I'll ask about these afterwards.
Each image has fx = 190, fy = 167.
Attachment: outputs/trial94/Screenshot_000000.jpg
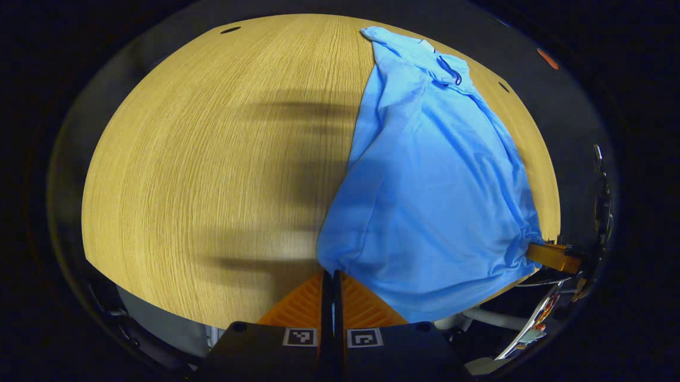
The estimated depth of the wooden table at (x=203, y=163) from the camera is 15.1cm.
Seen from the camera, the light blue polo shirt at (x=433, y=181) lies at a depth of 17.9cm.
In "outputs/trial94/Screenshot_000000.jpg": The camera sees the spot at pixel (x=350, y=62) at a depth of 22.0cm.
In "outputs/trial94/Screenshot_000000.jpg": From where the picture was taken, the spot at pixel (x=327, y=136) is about 17.8cm away.
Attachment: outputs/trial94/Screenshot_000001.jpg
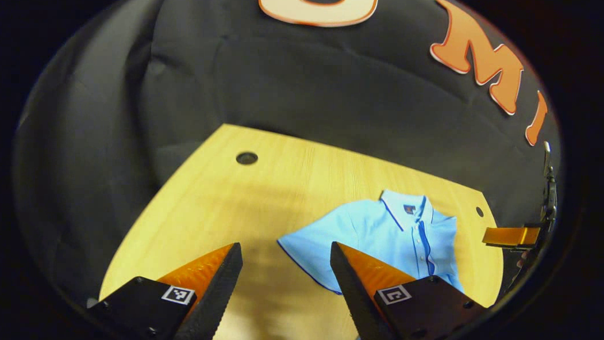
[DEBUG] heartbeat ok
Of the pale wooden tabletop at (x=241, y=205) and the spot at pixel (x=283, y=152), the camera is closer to the pale wooden tabletop at (x=241, y=205).
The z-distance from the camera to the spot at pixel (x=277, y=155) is 50.8cm.
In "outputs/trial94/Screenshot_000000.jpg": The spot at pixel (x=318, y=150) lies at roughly 17.3cm from the camera.
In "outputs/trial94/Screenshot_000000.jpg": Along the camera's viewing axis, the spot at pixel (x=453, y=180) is 18.4cm out.
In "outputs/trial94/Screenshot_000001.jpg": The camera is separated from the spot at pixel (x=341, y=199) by 41.9cm.
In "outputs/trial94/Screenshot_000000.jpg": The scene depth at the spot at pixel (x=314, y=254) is 14.8cm.
